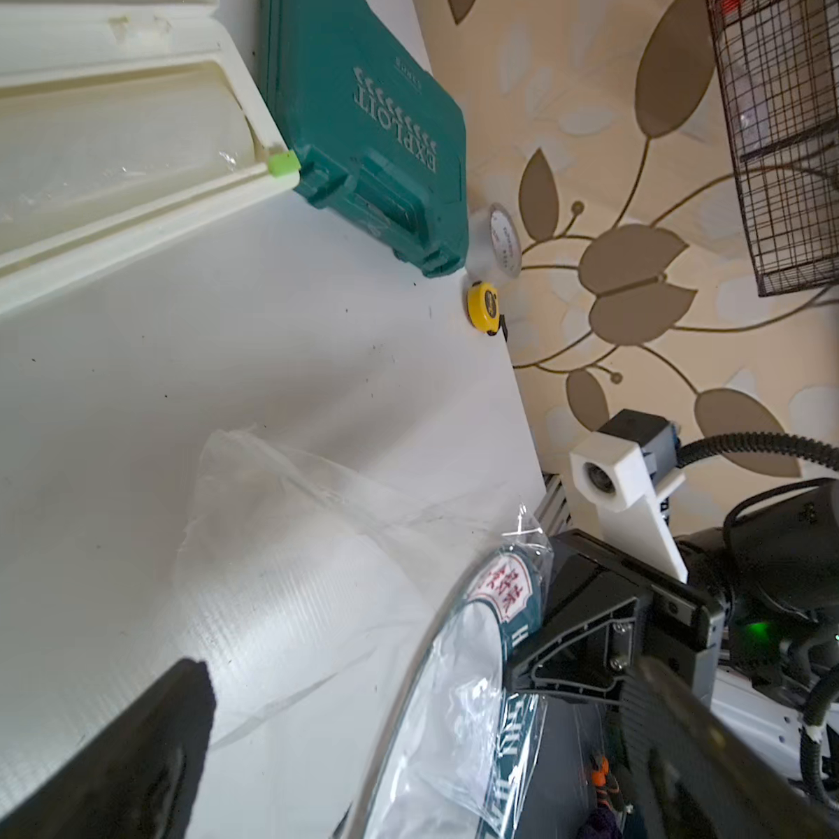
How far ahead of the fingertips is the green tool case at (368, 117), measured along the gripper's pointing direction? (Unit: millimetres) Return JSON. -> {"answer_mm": 416}
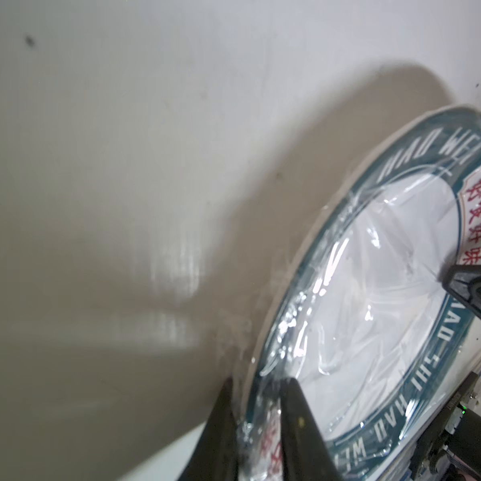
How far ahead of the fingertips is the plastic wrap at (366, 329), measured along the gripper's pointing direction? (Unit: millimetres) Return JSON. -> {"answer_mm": 33}
